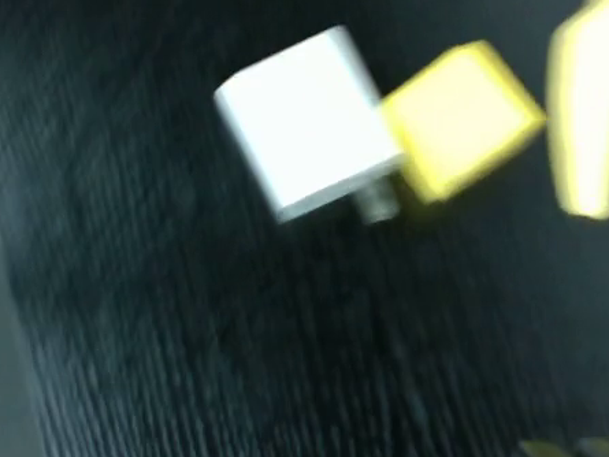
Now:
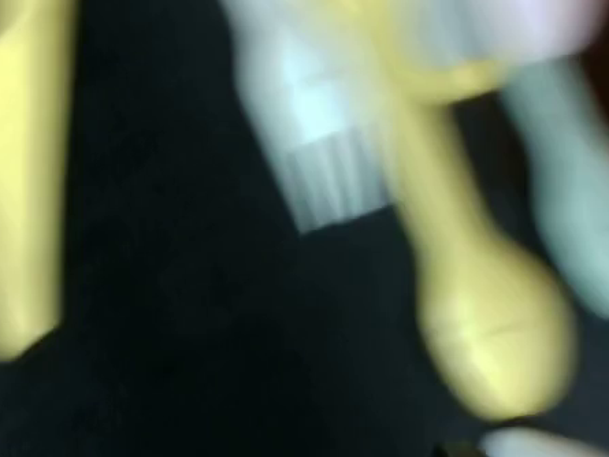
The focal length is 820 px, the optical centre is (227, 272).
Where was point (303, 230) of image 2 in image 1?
out of view
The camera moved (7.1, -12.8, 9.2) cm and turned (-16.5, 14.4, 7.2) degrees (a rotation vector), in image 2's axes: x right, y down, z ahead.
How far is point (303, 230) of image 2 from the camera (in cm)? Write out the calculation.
In image 1: out of view, so can't triangulate
Depth ≈ 22.4 cm
